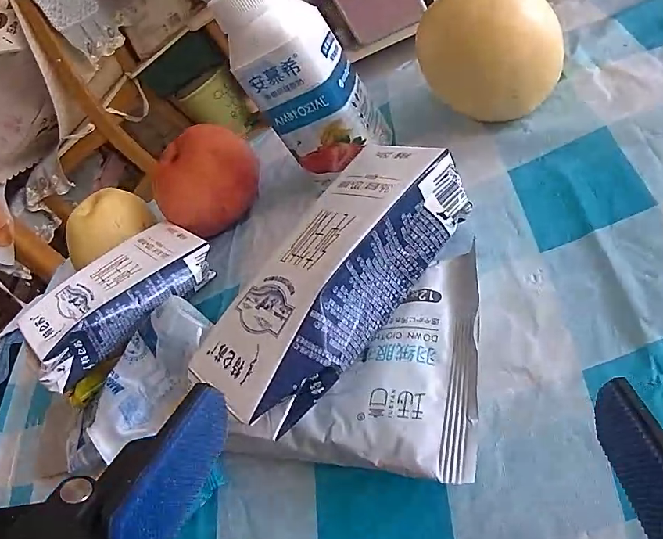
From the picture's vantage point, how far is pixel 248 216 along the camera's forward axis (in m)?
0.333

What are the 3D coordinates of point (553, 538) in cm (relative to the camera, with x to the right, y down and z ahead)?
(6.6, 8.6, 12.2)

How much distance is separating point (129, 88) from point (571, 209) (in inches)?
62.43

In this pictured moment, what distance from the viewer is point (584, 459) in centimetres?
13.1

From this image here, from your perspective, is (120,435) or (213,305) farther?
(213,305)

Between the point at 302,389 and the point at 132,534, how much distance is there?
10.1cm

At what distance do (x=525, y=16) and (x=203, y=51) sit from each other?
139.1cm

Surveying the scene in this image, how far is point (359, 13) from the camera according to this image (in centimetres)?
115.9

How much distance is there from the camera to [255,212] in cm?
33.0

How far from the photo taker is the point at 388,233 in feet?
0.593

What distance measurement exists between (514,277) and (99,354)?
0.221 m

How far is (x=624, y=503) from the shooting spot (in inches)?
4.55

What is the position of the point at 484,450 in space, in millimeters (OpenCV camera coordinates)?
(51, 64, 154)

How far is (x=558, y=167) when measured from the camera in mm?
206

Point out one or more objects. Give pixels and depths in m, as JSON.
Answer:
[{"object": "cartons", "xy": [335, 286], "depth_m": 0.170}]

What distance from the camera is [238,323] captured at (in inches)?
7.52

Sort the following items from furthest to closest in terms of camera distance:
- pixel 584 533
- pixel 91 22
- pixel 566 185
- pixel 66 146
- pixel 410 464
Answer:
1. pixel 66 146
2. pixel 91 22
3. pixel 566 185
4. pixel 410 464
5. pixel 584 533

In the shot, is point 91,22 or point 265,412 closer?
point 265,412
